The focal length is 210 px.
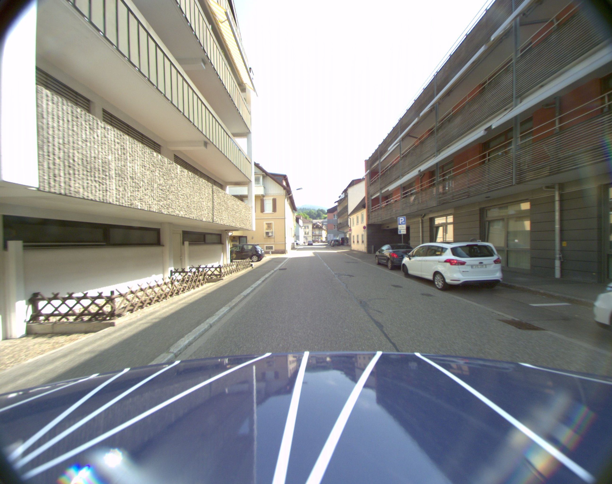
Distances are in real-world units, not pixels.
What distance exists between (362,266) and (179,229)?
11.1 meters

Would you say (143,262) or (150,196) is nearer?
(150,196)

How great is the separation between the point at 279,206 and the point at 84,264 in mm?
22946

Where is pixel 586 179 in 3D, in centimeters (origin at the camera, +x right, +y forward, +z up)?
(810, 623, 187)

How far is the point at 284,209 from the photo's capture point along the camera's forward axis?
27109mm

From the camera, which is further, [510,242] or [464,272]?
[510,242]

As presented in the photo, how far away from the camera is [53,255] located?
432 centimetres

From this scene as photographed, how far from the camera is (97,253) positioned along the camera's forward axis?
5210mm

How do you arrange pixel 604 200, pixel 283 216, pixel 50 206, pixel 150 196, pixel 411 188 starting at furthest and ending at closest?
pixel 283 216
pixel 411 188
pixel 604 200
pixel 150 196
pixel 50 206

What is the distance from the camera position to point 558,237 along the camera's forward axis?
726cm

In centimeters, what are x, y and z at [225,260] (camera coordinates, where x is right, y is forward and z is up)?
(-469, 1230, -92)

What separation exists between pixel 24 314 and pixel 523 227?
1530cm

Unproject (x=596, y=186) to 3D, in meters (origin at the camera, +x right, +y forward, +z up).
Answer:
(8.68, 6.46, 1.75)

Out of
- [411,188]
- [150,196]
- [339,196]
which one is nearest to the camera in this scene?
[150,196]

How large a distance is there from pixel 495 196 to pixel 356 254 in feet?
53.8

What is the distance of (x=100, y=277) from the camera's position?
5219mm

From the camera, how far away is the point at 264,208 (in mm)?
27104

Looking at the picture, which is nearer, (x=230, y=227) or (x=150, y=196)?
(x=150, y=196)

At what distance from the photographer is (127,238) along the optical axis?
240 inches

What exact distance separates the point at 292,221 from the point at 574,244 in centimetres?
3296

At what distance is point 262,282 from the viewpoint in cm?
888

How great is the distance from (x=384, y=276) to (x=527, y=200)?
621 cm

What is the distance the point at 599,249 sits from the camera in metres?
6.43
